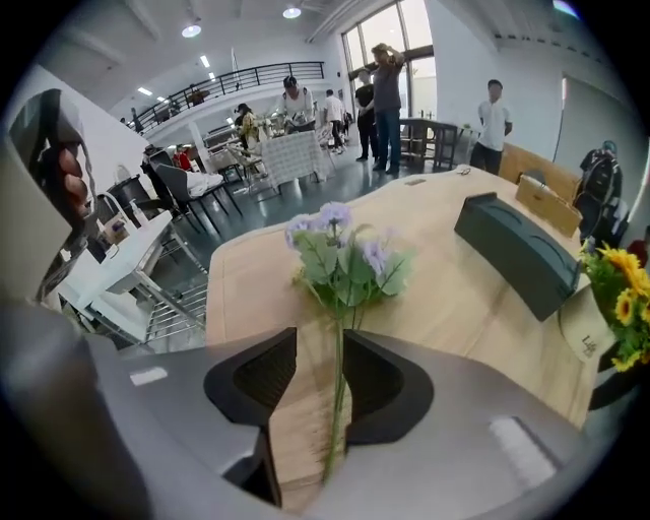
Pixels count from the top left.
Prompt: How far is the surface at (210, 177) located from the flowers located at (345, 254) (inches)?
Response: ~65.5in

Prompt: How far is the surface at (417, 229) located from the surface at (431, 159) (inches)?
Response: ~106.8in

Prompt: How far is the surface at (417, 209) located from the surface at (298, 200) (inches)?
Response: ~60.9in

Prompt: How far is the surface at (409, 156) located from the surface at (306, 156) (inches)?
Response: ~77.4in

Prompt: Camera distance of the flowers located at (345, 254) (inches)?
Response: It's 6.7in away.

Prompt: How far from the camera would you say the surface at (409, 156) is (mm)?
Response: I'd estimate 2280mm.

